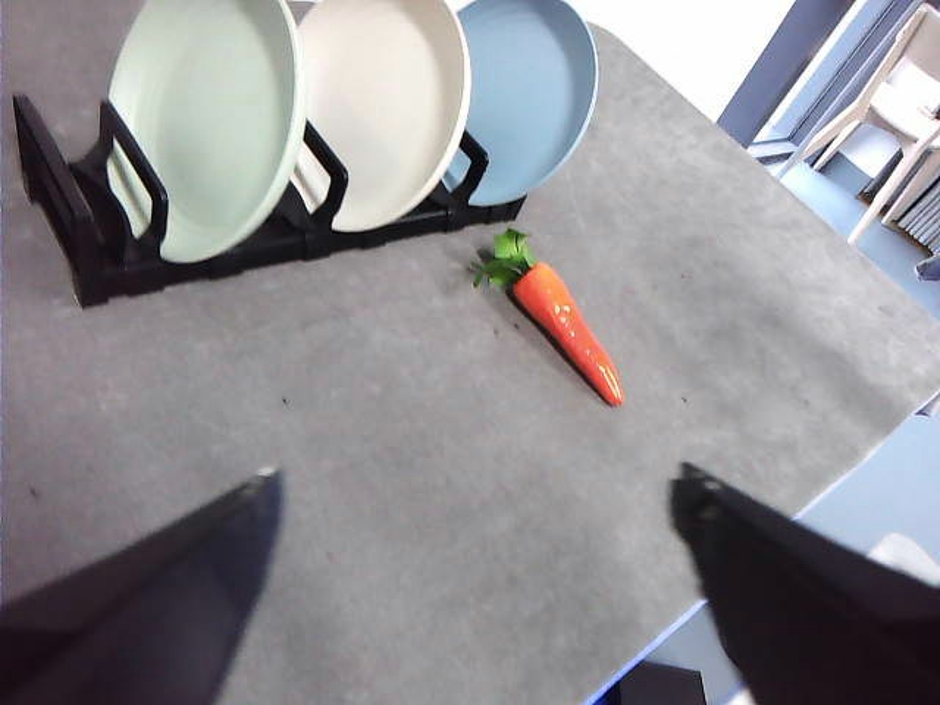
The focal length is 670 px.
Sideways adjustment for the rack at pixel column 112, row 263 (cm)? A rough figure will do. Left: 26 centimetres
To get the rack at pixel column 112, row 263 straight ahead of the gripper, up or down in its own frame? Down
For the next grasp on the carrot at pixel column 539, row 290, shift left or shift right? Right
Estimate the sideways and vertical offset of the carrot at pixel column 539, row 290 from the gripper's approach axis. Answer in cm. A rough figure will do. Right: 5 centimetres, down: 8 centimetres
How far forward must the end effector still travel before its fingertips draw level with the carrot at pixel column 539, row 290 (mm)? 434 millimetres
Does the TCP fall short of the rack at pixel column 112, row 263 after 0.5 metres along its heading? No
